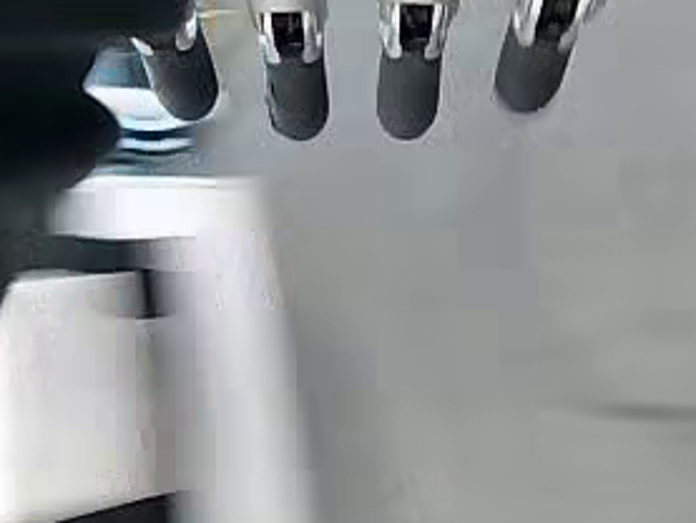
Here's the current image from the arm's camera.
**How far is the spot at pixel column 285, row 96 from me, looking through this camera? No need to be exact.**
about 18 cm

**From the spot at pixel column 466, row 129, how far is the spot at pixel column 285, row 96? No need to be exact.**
about 69 cm

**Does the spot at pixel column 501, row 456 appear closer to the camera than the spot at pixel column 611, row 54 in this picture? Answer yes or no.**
no

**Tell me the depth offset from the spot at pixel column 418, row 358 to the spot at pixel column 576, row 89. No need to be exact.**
about -19 cm

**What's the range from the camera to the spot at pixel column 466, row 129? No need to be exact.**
about 86 cm

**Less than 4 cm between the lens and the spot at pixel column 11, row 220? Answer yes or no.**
no

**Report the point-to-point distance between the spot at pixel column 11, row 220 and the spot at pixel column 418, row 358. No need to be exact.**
about 89 cm

